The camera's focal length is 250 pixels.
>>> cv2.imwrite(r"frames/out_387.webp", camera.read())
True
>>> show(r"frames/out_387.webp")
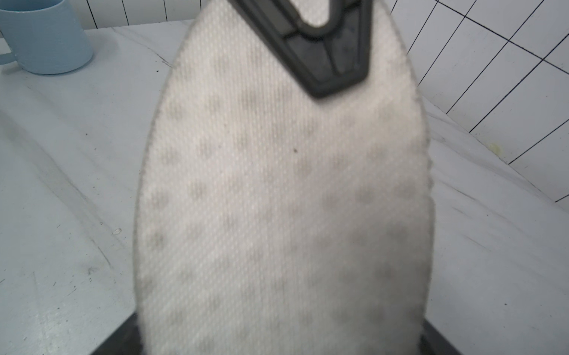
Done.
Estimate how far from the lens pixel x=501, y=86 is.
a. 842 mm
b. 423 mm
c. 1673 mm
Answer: b
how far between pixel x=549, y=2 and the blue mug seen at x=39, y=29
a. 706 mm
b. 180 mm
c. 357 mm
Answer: a
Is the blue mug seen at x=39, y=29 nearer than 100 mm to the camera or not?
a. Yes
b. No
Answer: b
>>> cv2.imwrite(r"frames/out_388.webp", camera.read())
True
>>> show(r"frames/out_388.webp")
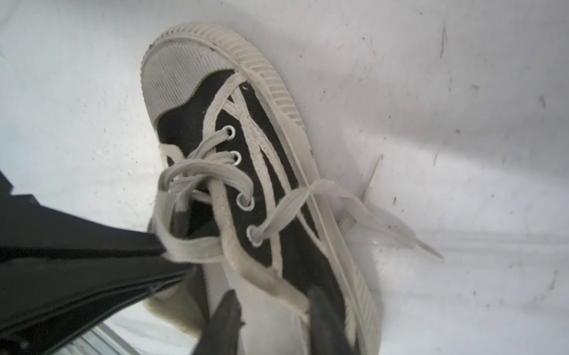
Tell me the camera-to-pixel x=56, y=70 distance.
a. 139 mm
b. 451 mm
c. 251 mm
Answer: c
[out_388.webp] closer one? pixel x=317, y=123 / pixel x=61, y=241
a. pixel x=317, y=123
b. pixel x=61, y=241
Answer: b
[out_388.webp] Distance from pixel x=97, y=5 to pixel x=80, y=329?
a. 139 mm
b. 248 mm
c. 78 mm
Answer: b
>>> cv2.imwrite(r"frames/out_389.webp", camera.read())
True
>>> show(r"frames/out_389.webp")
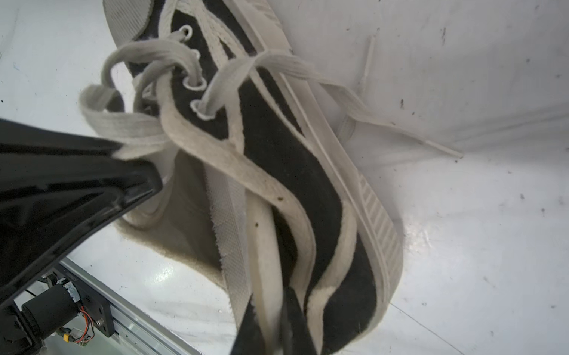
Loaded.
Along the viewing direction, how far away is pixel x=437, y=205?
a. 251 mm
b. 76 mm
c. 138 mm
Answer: c
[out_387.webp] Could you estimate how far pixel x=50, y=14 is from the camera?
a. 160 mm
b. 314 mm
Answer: b
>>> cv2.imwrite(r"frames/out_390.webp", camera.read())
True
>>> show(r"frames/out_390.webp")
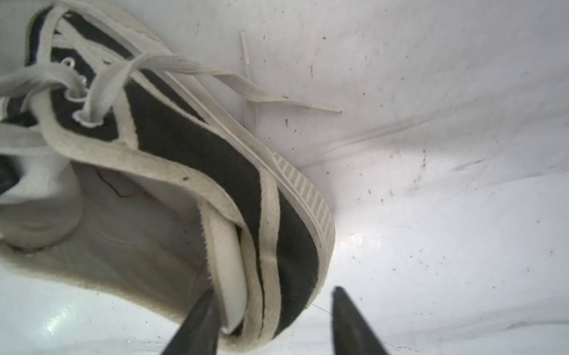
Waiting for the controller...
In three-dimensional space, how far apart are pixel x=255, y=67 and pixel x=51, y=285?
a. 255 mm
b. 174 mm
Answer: a
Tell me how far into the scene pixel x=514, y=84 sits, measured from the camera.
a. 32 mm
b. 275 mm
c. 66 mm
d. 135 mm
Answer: d
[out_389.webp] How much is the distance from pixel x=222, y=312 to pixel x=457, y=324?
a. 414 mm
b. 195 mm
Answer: b
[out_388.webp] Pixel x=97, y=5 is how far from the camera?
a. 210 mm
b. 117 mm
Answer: a
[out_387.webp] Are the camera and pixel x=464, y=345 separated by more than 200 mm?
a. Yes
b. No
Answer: a
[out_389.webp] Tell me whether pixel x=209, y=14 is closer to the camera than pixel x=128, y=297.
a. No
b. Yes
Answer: b
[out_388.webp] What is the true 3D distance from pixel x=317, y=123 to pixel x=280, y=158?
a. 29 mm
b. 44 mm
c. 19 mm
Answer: b
